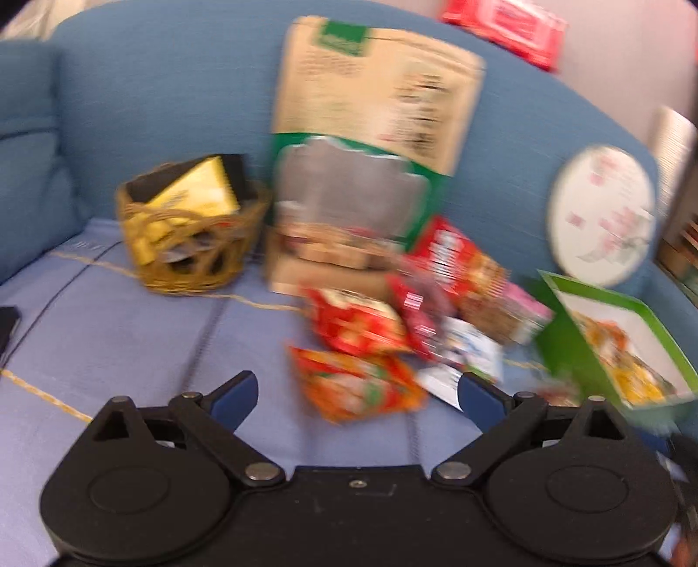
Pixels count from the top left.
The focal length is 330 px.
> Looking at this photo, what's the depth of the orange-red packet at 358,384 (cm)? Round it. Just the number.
21
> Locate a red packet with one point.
358,322
